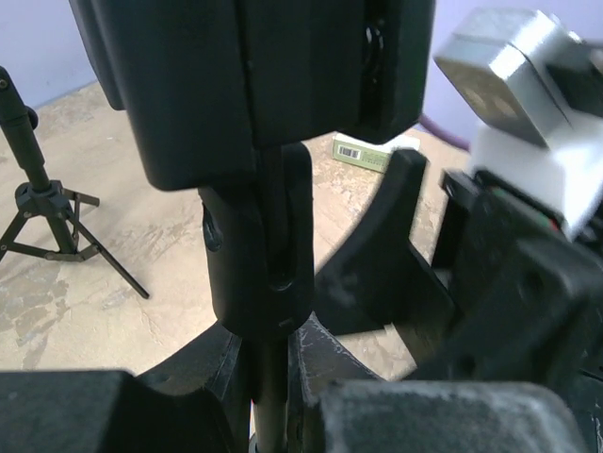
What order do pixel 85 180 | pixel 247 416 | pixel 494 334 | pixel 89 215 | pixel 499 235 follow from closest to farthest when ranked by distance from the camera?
pixel 247 416 → pixel 494 334 → pixel 499 235 → pixel 89 215 → pixel 85 180

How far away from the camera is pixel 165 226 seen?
1.476 ft

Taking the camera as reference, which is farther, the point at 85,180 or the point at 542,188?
the point at 85,180

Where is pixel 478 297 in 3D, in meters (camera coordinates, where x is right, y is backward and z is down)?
(0.068, -0.156, 0.027)

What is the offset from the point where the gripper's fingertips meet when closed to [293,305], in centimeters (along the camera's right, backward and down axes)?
(0.8, 6.5, -1.0)

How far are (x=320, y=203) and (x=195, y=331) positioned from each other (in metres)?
0.225

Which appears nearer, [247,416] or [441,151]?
[247,416]

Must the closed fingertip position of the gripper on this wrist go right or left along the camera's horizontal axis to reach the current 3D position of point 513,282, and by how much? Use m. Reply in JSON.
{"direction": "right", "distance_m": 0.074}

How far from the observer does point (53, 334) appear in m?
0.342

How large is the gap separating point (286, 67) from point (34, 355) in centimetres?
37.2

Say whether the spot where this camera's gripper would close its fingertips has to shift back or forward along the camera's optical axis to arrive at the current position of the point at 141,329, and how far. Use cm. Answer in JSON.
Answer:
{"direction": "forward", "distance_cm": 20.6}

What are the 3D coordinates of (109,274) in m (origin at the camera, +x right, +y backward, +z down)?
(-0.189, -0.394, 0.047)

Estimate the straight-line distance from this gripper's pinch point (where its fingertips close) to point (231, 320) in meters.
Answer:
0.065

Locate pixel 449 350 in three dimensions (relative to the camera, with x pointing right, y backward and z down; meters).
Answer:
(0.049, -0.133, 0.041)

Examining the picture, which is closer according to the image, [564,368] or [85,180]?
[564,368]

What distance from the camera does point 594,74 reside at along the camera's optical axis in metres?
0.117

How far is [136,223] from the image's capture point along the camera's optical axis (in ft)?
1.466

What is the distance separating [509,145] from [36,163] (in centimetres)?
33.0

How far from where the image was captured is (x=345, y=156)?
0.569 m

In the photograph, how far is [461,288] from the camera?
0.545ft

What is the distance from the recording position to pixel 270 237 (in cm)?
7.3

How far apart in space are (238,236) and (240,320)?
0.071ft

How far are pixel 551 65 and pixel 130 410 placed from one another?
138 millimetres

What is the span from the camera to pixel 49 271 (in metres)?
0.388

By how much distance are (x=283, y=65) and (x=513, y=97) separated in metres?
0.099

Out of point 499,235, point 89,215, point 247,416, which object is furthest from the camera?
point 89,215

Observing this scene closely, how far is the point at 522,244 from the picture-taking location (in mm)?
123
